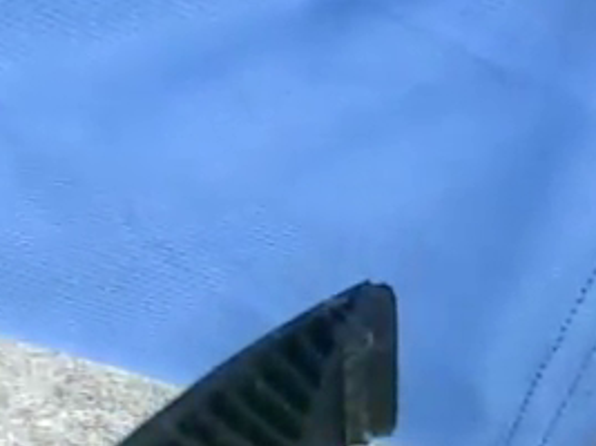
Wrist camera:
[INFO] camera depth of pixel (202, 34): 17.2 cm.
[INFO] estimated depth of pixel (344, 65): 17.1 cm.
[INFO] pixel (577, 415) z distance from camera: 20.6 cm.
